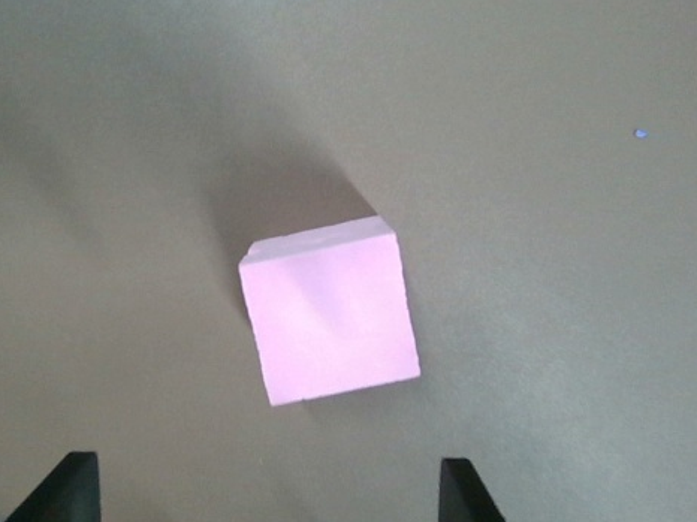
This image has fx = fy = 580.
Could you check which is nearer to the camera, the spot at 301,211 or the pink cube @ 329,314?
pink cube @ 329,314
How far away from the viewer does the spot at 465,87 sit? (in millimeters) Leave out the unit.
270
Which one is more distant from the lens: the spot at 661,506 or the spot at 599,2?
spot at 661,506
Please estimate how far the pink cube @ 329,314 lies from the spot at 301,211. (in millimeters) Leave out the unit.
70
